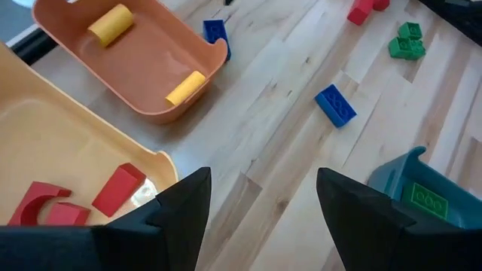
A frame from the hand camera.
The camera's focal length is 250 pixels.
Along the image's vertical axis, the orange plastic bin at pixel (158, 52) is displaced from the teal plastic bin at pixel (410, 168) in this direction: up.
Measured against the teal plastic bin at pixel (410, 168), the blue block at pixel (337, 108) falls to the left in the image.
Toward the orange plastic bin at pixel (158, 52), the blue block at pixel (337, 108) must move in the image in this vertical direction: up.
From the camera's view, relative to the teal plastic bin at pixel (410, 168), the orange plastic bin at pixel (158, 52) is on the left.
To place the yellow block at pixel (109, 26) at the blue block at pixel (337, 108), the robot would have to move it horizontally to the right in the image.
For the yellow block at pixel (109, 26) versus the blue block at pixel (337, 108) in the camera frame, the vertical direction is up.
